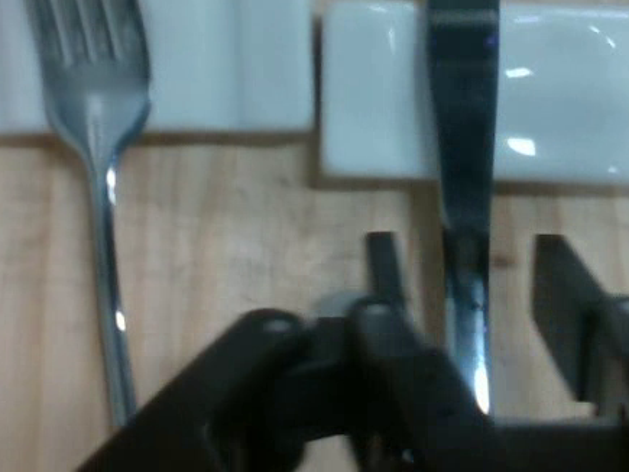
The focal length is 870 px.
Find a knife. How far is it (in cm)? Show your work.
Pixel: (460, 67)
Edges: (431, 94), (498, 94)
Apparent size = 498 - 431 = 67 px
True size ≈ 1.6 cm
Depth = focal length · true size / apparent size = 870 · 1.6 / 67 = 20.8 cm
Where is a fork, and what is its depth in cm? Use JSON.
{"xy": [81, 81], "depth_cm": 22.3}
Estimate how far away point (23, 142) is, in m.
0.243
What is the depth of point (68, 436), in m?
0.241
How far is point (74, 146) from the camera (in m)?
0.226
